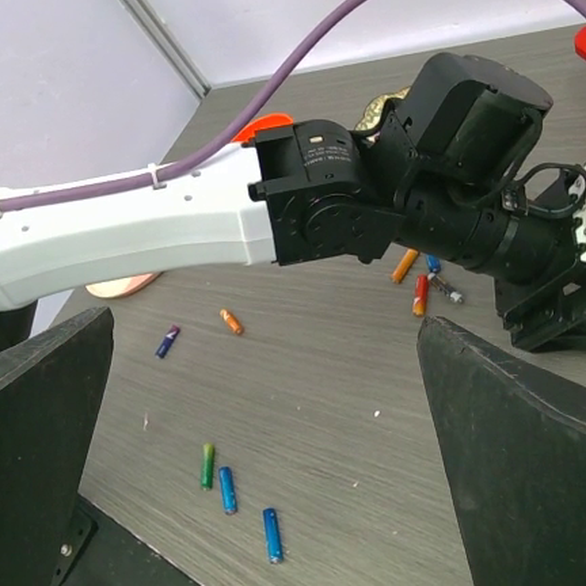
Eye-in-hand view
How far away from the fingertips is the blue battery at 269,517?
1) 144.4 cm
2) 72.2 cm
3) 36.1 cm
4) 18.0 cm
3
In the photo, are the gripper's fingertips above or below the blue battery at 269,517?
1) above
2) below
1
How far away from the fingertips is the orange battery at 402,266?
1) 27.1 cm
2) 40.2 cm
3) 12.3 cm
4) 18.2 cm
2
